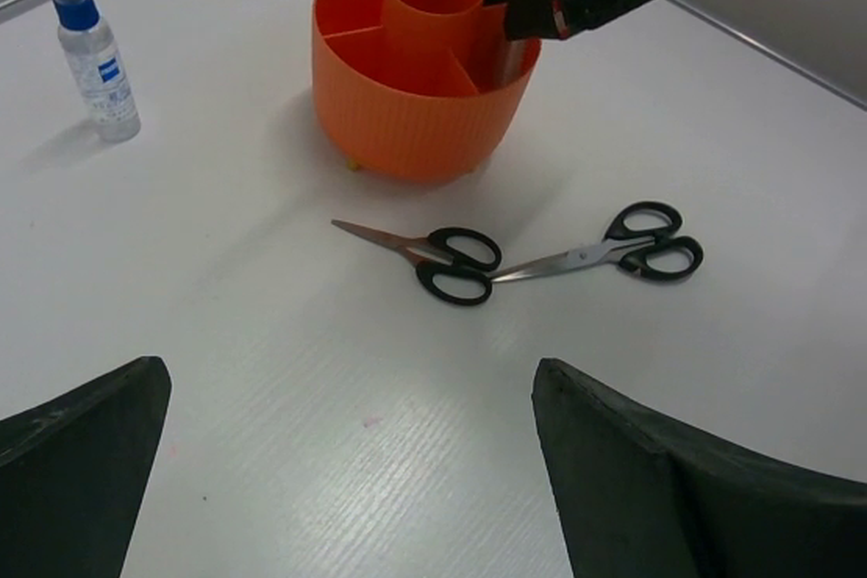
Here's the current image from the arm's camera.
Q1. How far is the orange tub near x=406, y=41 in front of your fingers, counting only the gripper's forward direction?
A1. 27.4 cm or so.

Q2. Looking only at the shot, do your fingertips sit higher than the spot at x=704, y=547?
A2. Yes.

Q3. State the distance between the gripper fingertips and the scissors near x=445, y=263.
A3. I estimate 26.8 cm.

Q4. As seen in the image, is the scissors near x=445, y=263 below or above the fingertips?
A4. In the image, the scissors near x=445, y=263 is above the fingertips.

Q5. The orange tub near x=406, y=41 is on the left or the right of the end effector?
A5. The orange tub near x=406, y=41? right.

